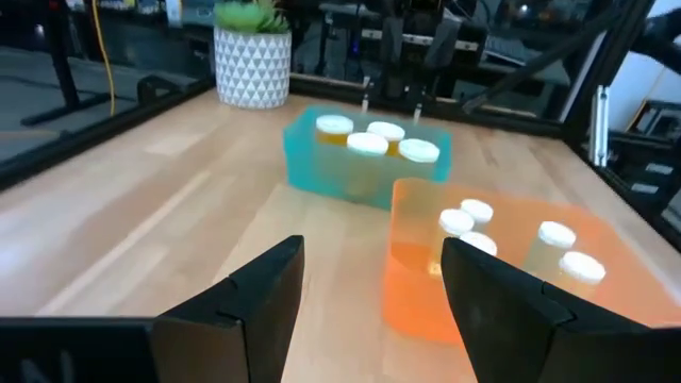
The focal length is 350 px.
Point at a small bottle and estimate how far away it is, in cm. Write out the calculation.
Pixel: (334, 126)
Edge pixels: (316, 128), (353, 131)
Size in the image = sqrt((353 - 316)^2 + (131 - 128)^2) = 37 px
Real size ≈ 4.3 cm
Distance = focal length * real size / size in the image = 350 * 4.3 / 37 = 40.7 cm
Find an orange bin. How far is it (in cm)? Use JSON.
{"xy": [630, 293], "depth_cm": 23.9}
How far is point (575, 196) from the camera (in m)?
0.485
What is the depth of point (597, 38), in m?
0.609
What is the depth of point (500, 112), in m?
0.734
